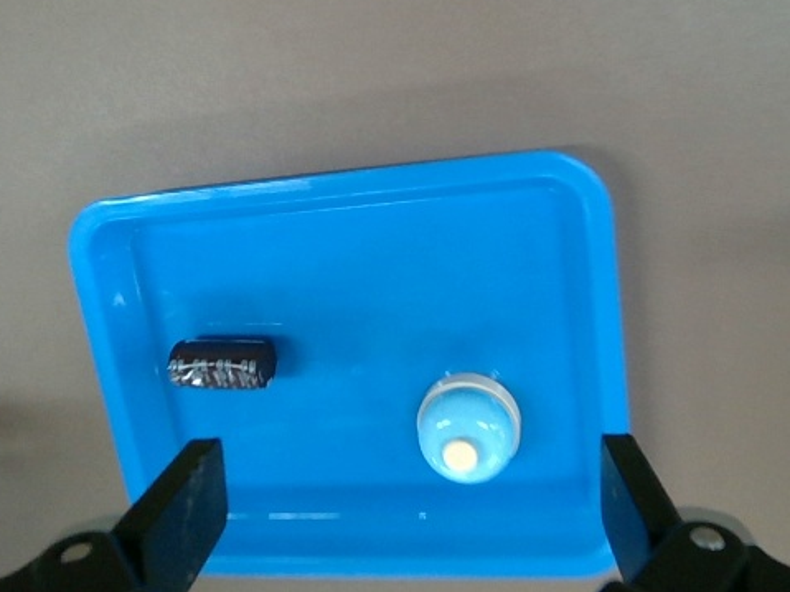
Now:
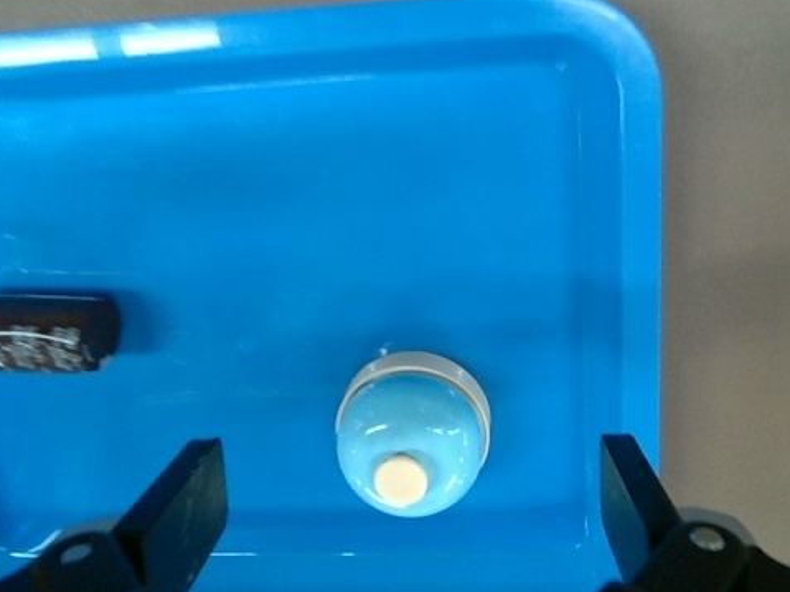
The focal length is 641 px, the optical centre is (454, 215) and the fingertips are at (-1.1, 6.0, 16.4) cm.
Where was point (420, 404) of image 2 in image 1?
[471, 408]
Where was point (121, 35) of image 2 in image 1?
[287, 188]
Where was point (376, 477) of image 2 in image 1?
[444, 455]
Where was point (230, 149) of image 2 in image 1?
[347, 247]
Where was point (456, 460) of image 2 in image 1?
[496, 445]
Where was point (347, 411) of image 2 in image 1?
[424, 412]
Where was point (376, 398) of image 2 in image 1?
[443, 404]
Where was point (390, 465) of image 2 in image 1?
[453, 448]
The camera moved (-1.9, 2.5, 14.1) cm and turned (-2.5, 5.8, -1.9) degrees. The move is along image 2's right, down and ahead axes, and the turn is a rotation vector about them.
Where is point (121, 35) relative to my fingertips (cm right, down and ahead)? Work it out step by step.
In image 1: (287, 188)
Lens distortion: small
Without the rotation = (287, 188) rotated by (2.5, -5.8, 1.9) degrees = (216, 152)
Shift in y = 152 − 35 = 117 px
Pixels from centre = 152 − 215 = -63 px
Depth = (focal length × move down − pixels from centre × move ahead) ÷ shift = (641 × 2.5 − (-63) × 14.1) ÷ 117 = (1602.5 − (-888.3)) ÷ 117 = 2490.8 ÷ 117 = 21.3 cm
Right of the camera = (x − centre x) × depth ÷ focal length = (121 − 454) × 21.3 ÷ 641 = -11.1 cm
Down from the camera = (y − centre y) × depth ÷ focal length = (35 − 215) × 21.3 ÷ 641 = -6.0 cm
From the fingertips = (right, down, depth) − fingertips = (-11.1, -6.0, 21.3) − (-1.1, 6.0, 16.4) = (-10.0, -12.0, 4.9) cm
Between the fingers? no
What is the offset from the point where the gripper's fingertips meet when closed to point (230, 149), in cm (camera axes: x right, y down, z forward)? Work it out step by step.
In image 1: (347, 247)
Lens distortion: small
Without the rotation = (347, 247) rotated by (2.5, -5.8, 1.9) degrees = (279, 215)
Shift in y = 215 − 149 = 66 px
Pixels from centre = 215 − 215 = 0 px
Depth = (focal length × move down − pixels from centre × move ahead) ÷ shift = (641 × 2.5 − 0 × 14.1) ÷ 66 = (1602.5 − 0) ÷ 66 = 1602.5 ÷ 66 = 24.3 cm
Right of the camera = (x − centre x) × depth ÷ focal length = (230 − 454) × 24.3 ÷ 641 = -8.5 cm
Down from the camera = (y − centre y) × depth ÷ focal length = (149 − 215) × 24.3 ÷ 641 = -2.5 cm
From the fingertips = (right, down, depth) − fingertips = (-8.5, -2.5, 24.3) − (-1.1, 6.0, 16.4) = (-7.4, -8.5, 7.9) cm
Between the fingers? no
